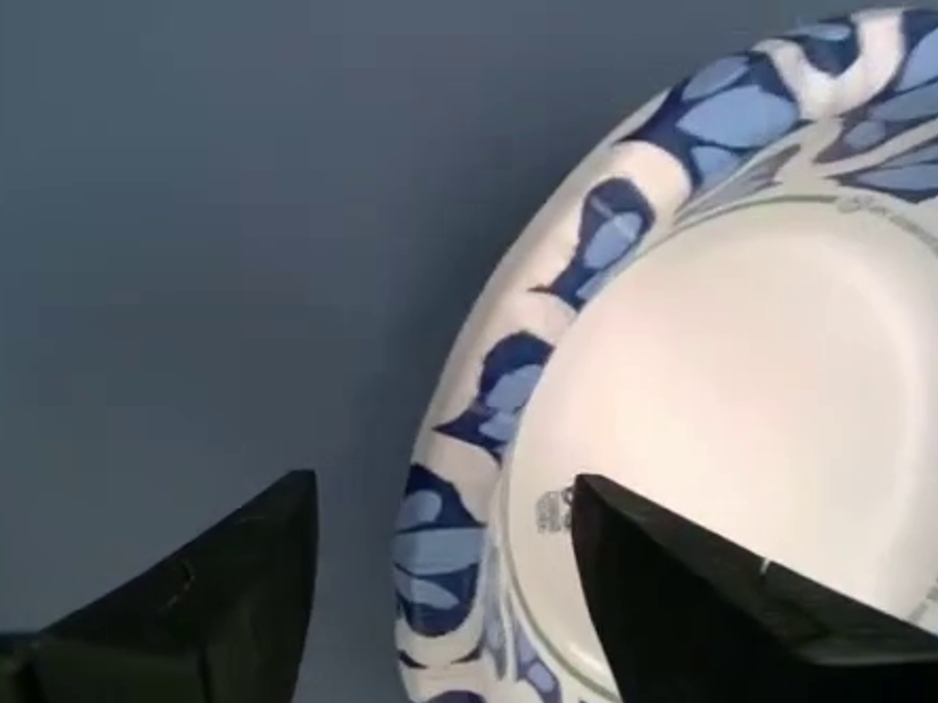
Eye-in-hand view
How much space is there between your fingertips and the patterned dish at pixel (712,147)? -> 2.5 in
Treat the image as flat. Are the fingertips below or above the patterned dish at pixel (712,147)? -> below
